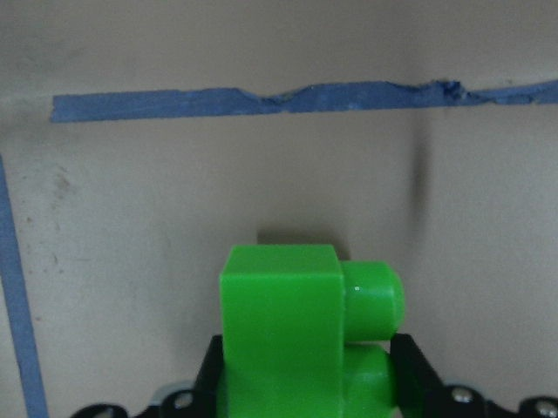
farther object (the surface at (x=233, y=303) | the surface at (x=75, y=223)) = surface at (x=75, y=223)
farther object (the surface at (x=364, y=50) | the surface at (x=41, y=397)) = surface at (x=41, y=397)
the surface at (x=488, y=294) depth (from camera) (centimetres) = 16.5
